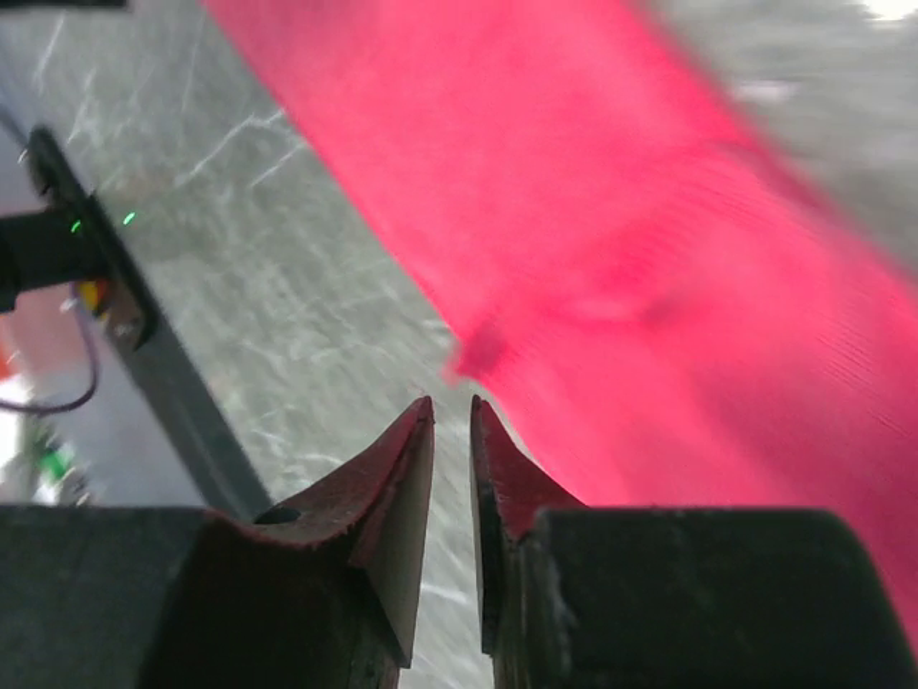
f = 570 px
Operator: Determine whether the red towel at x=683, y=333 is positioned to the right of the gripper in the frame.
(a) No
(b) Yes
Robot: b
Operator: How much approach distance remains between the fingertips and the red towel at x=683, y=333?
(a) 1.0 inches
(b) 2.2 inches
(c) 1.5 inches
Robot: c
